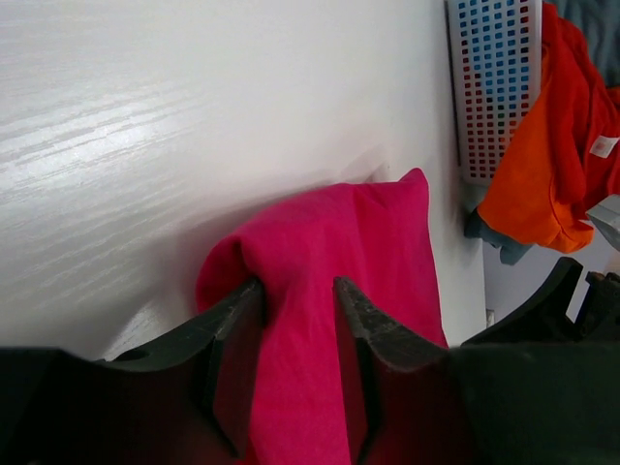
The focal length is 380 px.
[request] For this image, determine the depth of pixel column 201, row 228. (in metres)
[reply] About 0.164 metres from the camera.
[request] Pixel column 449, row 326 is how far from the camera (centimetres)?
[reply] It's 55.7 centimetres away.
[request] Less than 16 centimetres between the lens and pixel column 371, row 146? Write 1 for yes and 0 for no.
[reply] 0
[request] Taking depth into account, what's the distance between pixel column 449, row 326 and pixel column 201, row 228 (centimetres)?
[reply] I get 48.4 centimetres.
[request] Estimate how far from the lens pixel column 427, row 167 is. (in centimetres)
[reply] About 43.9 centimetres from the camera.
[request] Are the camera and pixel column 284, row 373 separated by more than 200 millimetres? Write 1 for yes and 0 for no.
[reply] 0
